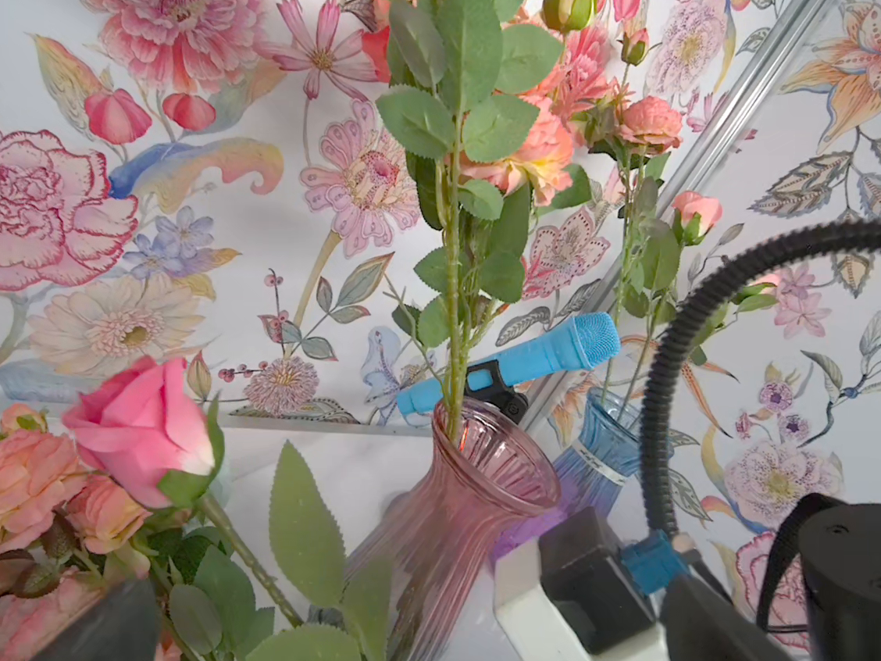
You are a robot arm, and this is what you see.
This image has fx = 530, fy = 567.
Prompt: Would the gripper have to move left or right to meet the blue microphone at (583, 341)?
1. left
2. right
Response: 2.

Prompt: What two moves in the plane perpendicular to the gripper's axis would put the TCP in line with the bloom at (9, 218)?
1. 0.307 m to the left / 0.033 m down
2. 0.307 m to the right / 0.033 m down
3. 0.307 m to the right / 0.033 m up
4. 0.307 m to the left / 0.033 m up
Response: 1.

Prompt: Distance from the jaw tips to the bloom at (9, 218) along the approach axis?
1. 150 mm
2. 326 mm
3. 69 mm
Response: 2.

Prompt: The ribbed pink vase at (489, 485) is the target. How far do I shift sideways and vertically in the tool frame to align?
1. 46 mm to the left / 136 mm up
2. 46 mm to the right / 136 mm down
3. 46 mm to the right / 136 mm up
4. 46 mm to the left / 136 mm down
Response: 2.

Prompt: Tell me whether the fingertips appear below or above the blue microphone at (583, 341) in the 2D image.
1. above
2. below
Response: 2.

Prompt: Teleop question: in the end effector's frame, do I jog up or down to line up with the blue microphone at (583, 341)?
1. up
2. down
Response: 2.

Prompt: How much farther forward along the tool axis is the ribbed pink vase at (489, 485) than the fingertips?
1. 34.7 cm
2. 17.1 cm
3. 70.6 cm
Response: 2.

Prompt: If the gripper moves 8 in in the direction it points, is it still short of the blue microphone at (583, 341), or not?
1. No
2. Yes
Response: 2.

